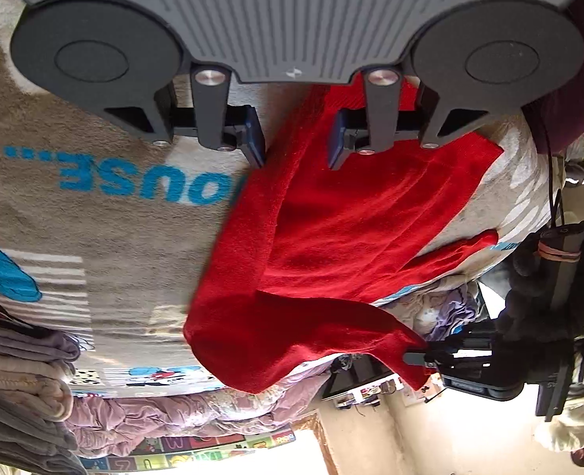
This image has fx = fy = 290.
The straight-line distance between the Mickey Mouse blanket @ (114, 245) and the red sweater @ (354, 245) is 22.8 centimeters.
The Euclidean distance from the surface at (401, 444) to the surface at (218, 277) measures 265.3 centimeters.
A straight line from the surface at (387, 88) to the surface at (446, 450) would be 262.0 centimeters long.
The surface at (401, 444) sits 195.6 centimeters from the camera.
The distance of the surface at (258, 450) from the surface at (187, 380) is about 110.5 centimeters.
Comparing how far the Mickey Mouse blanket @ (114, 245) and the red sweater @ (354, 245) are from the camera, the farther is the red sweater.
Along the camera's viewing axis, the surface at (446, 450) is 162.7 centimeters out.
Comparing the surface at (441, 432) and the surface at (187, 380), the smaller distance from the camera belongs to the surface at (187, 380).
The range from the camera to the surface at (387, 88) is 6.0 centimeters.
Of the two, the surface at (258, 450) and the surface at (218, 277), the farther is the surface at (258, 450).
